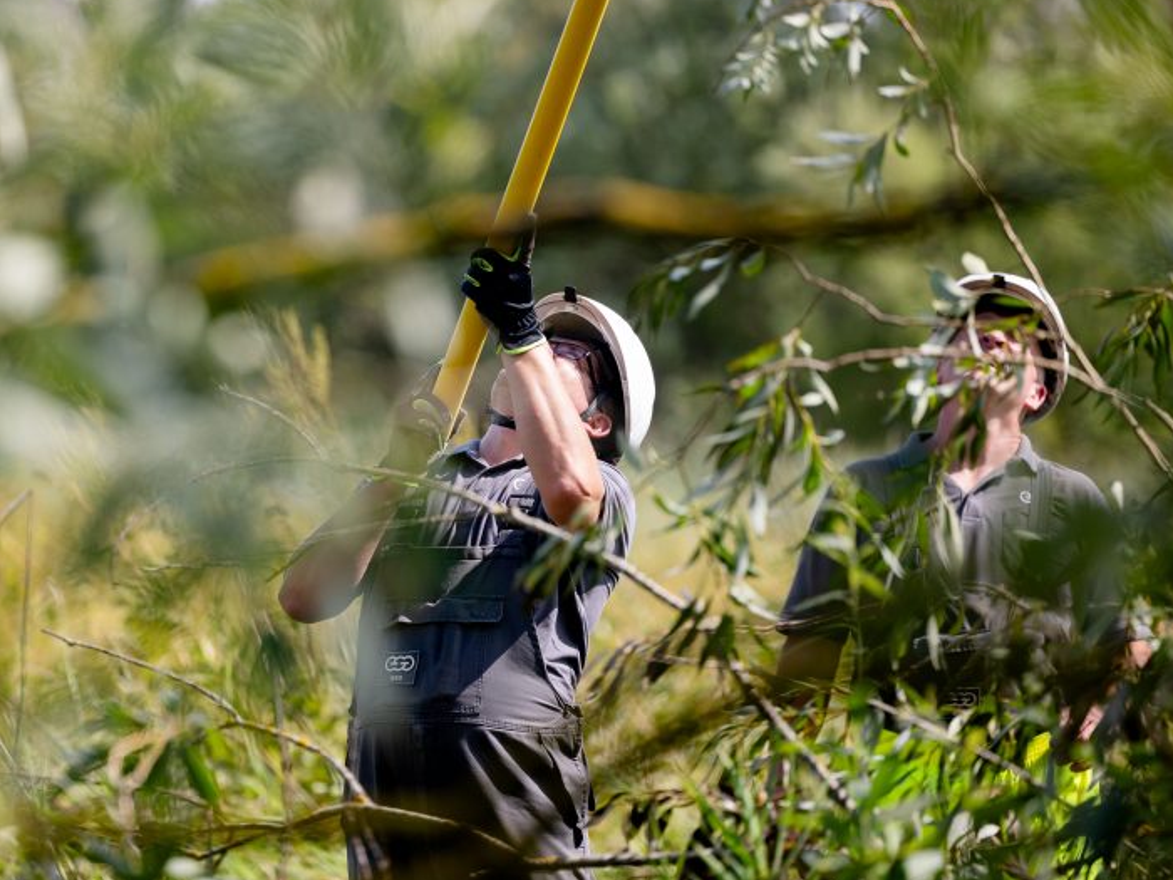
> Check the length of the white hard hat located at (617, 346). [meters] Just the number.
0.307
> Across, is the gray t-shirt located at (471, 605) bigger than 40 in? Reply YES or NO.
NO
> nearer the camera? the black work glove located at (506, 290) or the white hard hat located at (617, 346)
black work glove
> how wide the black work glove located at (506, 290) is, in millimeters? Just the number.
112
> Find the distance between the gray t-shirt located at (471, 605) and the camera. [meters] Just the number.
4.095
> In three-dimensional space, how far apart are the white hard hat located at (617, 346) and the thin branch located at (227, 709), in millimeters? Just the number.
1207
